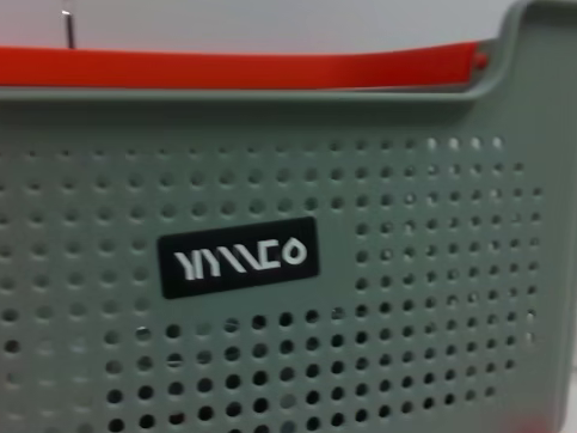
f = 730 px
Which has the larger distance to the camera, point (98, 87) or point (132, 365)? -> Point (98, 87), by depth.
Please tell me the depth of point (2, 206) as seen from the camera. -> The camera is 22.2 cm from point (2, 206).
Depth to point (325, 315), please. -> Estimated at 26.6 cm.
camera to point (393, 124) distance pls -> Its depth is about 26.6 cm.
